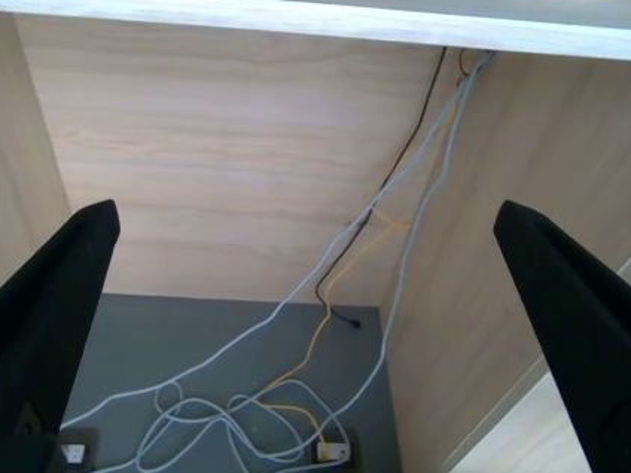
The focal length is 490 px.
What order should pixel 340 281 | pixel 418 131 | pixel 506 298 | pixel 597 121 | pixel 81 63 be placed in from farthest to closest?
pixel 340 281 → pixel 418 131 → pixel 81 63 → pixel 506 298 → pixel 597 121

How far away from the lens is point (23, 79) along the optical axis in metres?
0.778

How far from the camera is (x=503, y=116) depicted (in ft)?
2.444

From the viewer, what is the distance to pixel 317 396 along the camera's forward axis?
112.9cm

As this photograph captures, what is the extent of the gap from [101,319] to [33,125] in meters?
0.547

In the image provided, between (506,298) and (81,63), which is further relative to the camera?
(81,63)

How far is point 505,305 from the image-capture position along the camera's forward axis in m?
0.714

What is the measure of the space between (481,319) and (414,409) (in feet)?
1.118

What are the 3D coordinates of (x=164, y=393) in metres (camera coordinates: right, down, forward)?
(-0.340, 0.355, 1.090)

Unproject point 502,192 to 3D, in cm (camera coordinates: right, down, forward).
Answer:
(26.8, -6.3, 73.8)

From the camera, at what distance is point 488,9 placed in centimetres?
27.9

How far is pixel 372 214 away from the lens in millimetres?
1063

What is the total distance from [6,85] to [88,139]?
0.184 meters

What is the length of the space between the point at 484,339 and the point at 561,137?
0.315 m

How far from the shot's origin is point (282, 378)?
1.143m

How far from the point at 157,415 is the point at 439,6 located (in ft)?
3.369

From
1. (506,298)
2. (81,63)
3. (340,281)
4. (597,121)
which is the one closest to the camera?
(597,121)

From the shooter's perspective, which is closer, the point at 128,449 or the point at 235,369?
the point at 128,449

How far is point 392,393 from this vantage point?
1.152 metres

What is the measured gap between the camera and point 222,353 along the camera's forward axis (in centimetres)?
116.7

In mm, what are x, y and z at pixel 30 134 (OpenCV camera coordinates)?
(-491, -175, 813)

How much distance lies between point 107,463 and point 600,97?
3.448 ft

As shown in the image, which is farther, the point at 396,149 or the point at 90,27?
the point at 396,149
